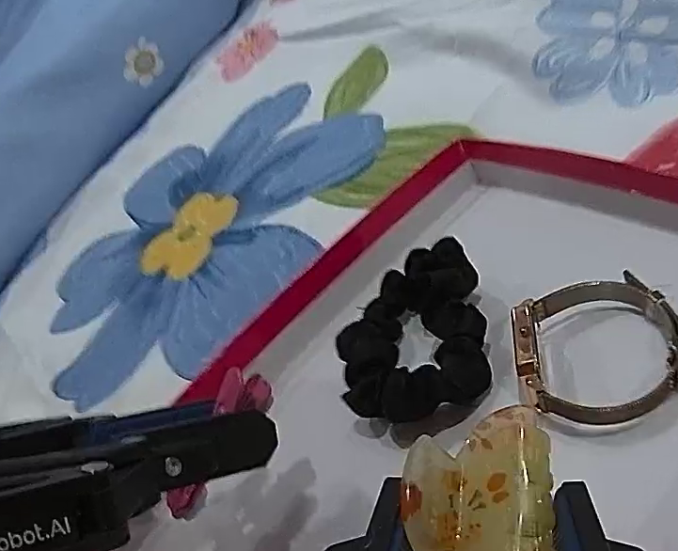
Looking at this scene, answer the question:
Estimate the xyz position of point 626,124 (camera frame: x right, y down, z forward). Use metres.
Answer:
(0.142, -0.082, 0.264)

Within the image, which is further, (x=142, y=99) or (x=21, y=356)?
(x=142, y=99)

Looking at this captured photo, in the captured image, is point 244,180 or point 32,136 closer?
point 244,180

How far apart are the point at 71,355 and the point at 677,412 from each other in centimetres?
36.3

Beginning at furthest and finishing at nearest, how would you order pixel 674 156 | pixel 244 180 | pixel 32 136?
1. pixel 32 136
2. pixel 244 180
3. pixel 674 156

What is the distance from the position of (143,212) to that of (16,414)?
0.19 m

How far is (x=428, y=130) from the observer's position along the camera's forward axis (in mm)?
333

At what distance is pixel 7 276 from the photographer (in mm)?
540

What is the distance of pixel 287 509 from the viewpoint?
8.26 inches

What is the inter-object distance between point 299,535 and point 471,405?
80 mm

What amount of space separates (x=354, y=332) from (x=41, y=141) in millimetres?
479

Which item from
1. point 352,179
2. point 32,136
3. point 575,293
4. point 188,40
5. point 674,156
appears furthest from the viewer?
point 188,40

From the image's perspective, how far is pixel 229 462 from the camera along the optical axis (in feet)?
0.55

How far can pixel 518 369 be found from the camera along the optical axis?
0.17m

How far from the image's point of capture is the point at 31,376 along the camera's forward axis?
0.37m

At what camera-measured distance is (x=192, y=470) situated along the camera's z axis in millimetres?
158

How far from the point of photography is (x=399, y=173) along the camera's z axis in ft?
1.05

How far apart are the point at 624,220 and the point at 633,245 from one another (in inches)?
0.63

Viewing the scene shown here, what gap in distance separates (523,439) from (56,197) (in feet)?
1.88

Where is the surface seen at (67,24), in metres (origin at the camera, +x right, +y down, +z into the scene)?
(-0.330, -0.292, 0.580)

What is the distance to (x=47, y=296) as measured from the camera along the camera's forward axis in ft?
1.50

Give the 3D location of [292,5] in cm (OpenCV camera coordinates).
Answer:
(-5.8, -27.0, 53.9)

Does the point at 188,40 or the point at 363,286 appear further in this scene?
the point at 188,40
